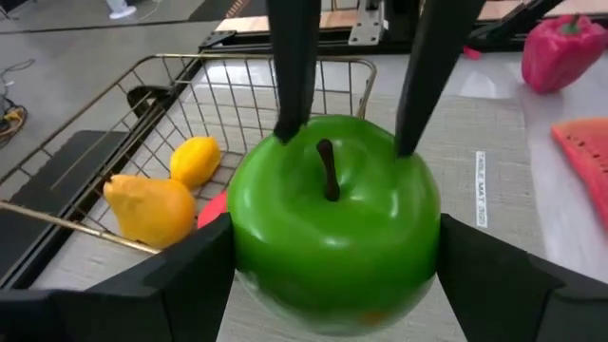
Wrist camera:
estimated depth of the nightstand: Not in frame
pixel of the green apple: (332, 220)
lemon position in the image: (196, 159)
